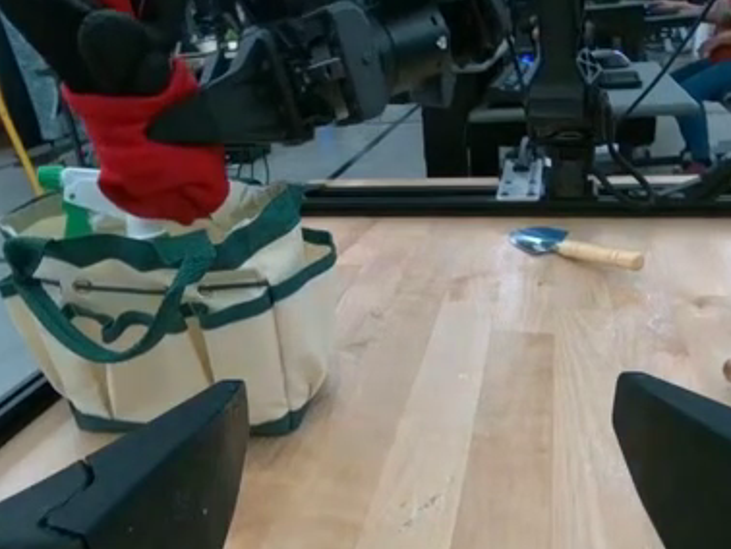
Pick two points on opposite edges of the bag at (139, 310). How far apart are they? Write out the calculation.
Physical span ≈ 18.9 cm
Opposite edges: (8, 310), (333, 310)
Apparent span = 333 − 8 = 325 px
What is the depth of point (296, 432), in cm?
39.8
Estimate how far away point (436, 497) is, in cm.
33.3
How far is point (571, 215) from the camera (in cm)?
72.0
